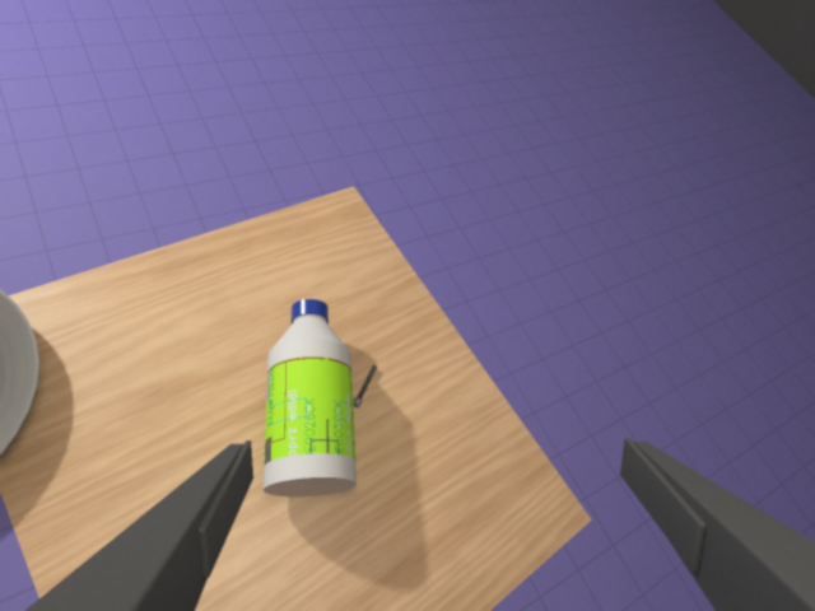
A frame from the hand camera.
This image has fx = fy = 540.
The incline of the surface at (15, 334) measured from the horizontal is 32°.
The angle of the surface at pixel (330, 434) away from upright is 72°.
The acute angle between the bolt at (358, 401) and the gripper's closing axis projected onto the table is 67°.
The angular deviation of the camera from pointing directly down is 34°.
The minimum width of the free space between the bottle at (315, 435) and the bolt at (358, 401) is 1.3 centimeters.
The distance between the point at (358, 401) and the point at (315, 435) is 8.2 centimeters.
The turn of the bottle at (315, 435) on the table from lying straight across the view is 85°.
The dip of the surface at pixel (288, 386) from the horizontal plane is 35°.
